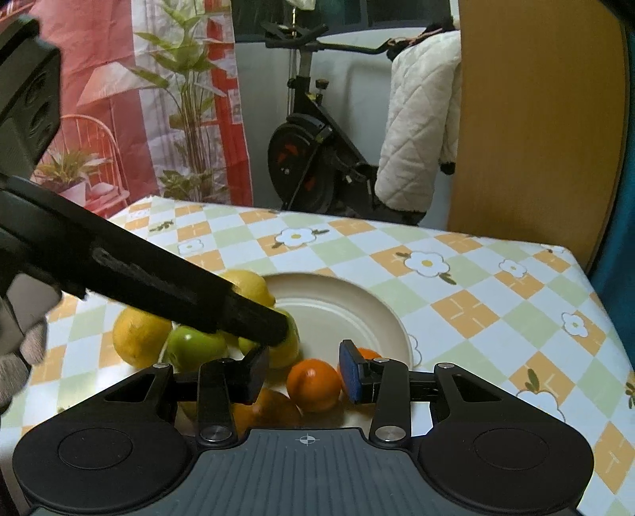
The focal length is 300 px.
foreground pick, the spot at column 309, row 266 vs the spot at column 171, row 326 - the spot at column 171, row 326
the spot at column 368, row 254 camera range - 36.3 cm
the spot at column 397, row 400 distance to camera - 7.2 cm
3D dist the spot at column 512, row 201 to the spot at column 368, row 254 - 31.4 cm
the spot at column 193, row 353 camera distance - 20.0 cm
